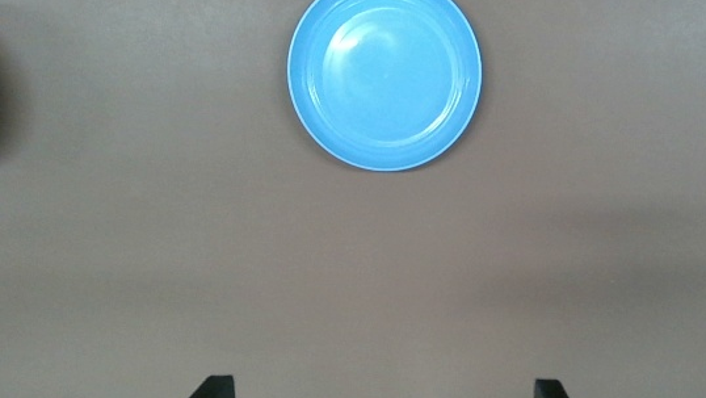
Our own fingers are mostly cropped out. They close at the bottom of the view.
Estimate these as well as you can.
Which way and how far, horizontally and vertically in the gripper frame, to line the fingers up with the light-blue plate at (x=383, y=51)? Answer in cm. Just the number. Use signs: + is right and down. (-2.7, -17.6)
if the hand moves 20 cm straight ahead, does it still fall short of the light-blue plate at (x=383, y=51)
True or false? True.
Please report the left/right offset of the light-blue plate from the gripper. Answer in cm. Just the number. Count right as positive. -2.7
